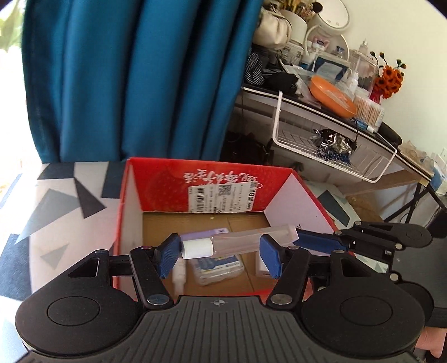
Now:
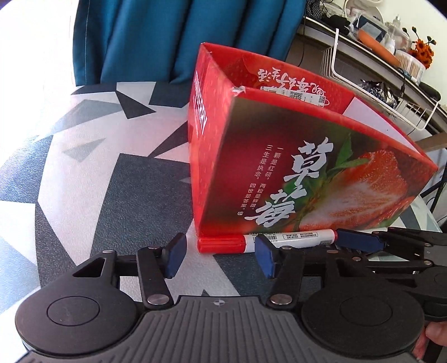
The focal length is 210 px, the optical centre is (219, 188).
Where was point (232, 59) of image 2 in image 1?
[158, 169]
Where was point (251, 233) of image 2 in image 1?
hidden
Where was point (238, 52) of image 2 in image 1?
[163, 162]
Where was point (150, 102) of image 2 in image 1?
[102, 194]
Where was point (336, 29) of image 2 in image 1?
[279, 93]
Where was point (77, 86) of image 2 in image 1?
[43, 165]
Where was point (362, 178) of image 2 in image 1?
hidden
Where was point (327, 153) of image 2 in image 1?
hidden
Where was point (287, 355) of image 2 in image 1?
on the gripper
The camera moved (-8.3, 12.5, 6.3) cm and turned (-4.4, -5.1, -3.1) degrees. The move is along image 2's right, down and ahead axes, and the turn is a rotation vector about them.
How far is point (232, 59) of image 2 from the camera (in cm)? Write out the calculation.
In image 1: (158, 169)
Lens distortion: too large to triangulate
Depth by eye ≈ 25.7 cm
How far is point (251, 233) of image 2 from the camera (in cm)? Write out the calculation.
In image 1: hidden, so can't triangulate
Depth by eye ≈ 17.3 cm
